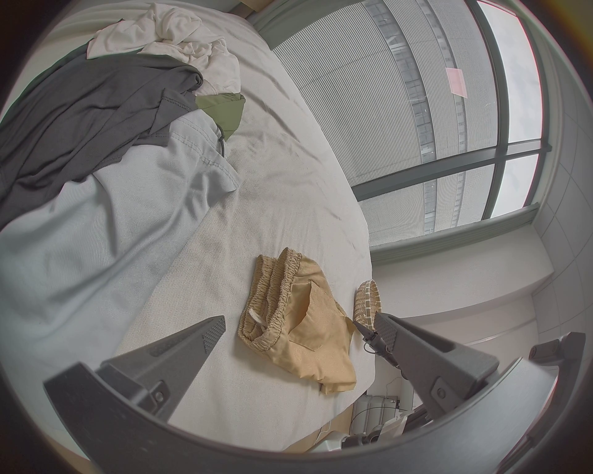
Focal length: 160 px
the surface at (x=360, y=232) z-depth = 107.7 centimeters
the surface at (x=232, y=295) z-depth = 20.4 centimeters
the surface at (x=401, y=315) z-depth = 155.4 centimeters
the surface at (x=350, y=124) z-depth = 99.8 centimeters
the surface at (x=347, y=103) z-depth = 88.1 centimeters
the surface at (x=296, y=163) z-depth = 44.9 centimeters
